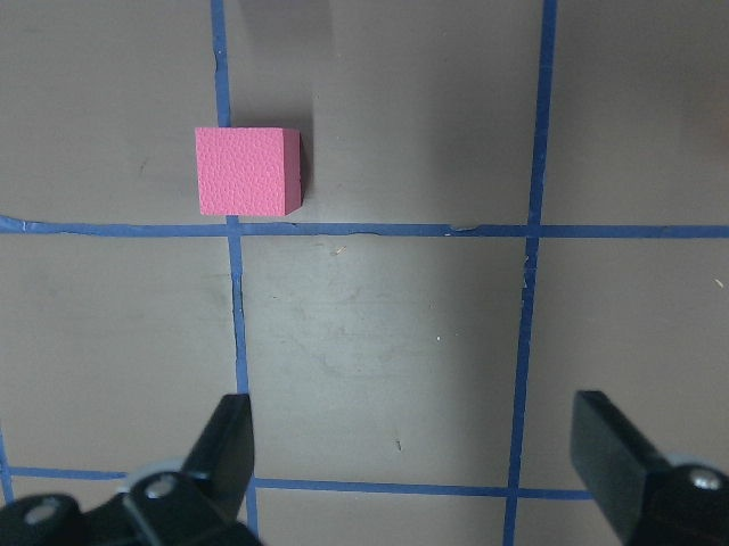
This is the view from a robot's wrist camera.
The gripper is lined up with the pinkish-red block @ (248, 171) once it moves 10.1 cm to the left and 6.3 cm up.
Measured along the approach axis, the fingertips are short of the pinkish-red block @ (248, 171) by 21.6 cm.
